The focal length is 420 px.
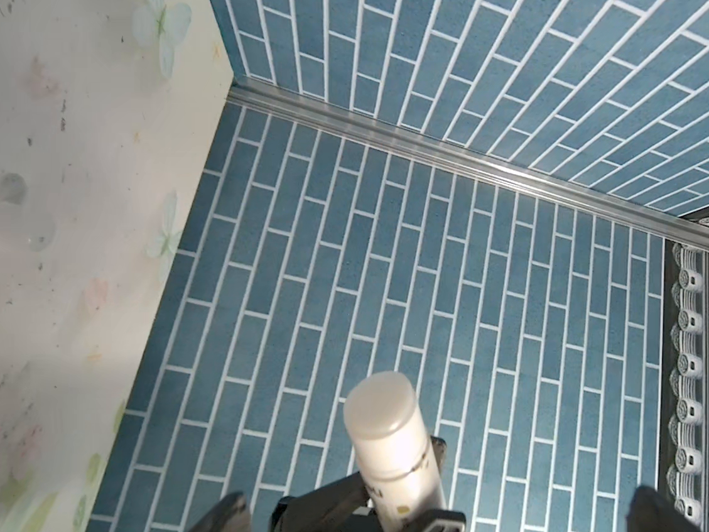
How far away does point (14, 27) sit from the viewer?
298 mm

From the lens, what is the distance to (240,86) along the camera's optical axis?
71.2cm

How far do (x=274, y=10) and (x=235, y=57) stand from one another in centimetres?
14.1

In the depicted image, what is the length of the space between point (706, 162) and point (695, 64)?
216mm

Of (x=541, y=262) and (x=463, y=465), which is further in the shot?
(x=541, y=262)

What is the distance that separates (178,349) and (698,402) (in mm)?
895

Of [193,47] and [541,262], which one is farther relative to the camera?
[541,262]

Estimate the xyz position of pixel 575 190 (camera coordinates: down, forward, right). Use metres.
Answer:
(-0.130, 0.721, 0.414)

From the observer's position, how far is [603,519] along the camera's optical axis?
642 mm

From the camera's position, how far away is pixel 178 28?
1.582ft

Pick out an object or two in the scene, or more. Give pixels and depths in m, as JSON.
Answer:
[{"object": "tube", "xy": [389, 439], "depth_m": 0.125}, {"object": "metal corner post", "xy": [438, 157], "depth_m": 0.718}]

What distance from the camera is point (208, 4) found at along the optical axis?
53.5 centimetres

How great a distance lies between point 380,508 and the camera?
0.467 feet

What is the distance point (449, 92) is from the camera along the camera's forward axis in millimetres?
592

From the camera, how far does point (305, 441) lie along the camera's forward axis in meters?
0.647

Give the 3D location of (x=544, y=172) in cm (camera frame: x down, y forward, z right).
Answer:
(-15.8, 71.6, 34.9)

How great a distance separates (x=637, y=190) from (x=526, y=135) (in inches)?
9.82

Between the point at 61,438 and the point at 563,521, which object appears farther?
the point at 563,521
